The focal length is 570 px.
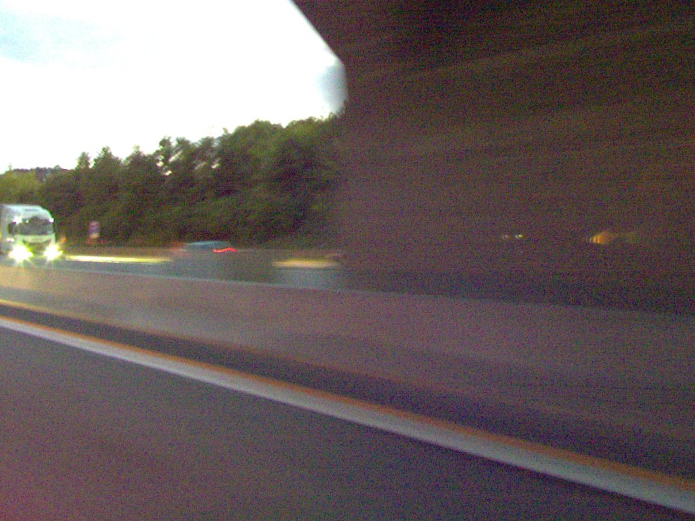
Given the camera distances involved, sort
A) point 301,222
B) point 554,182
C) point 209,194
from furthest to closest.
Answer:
point 209,194 → point 301,222 → point 554,182

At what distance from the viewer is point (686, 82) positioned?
21.7ft

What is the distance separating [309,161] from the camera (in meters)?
52.4

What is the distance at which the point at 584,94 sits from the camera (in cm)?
725

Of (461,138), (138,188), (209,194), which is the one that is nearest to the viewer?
(461,138)

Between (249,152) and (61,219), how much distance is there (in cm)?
3152

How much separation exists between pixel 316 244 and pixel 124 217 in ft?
106

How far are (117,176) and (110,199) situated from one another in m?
3.22

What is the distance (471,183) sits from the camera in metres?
8.48

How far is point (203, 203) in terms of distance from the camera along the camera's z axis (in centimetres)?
5795

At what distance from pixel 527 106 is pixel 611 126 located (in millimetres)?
1120

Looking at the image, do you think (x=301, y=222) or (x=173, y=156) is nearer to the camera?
(x=301, y=222)

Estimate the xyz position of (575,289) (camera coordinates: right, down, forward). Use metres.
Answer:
(2.89, 0.35, 7.39)

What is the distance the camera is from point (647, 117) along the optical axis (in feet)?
22.5

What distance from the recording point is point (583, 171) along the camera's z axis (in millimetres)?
7425

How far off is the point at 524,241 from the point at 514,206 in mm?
508

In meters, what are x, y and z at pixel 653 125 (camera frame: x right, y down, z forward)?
(3.63, -1.57, 6.86)

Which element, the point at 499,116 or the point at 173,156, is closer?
the point at 499,116

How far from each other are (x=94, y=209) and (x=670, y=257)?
73216 mm

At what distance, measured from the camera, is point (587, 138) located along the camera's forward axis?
738 cm

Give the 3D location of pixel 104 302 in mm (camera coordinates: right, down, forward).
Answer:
(-4161, 684, 9739)

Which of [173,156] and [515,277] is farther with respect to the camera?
[173,156]

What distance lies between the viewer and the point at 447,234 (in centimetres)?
870
